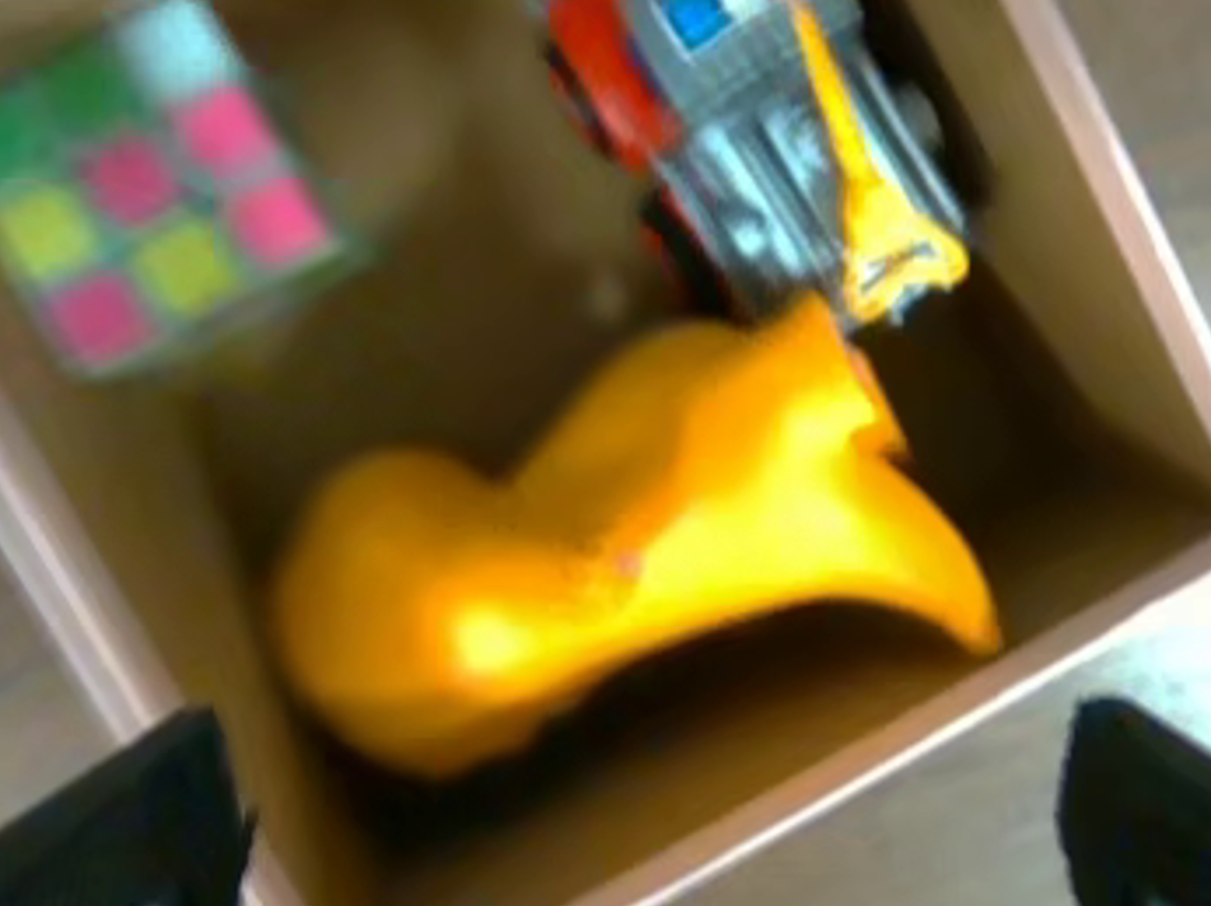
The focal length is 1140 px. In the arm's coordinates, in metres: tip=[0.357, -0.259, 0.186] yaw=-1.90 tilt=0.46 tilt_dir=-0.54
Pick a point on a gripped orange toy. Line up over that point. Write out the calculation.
Gripped orange toy: pixel (712, 501)
Going straight down, the gripper lands at: (597, 543)
Gap right in the image ≈ 0.020 m
Gap up in the image ≈ 0.008 m
Image right, in the arm's axes = (cos(yaw), sin(yaw)) = (cos(-1.90), sin(-1.90)) = (-0.323, -0.946)
Image up, in the arm's axes = (-sin(yaw), cos(yaw)) = (0.946, -0.323)
Move = gap right × image right + gap up × image up = 0.020 × (-0.323, -0.946) + 0.008 × (0.946, -0.323) = (0.001, -0.022) m
Goal = tip + move = (0.357, -0.259) + (0.001, -0.022) = (0.358, -0.281) m
Length of the move = √(0.001² + (-0.022)²) = 0.022 m
Lined up already (within 0.02 m)? 0.022 ≥ 0.02, so no
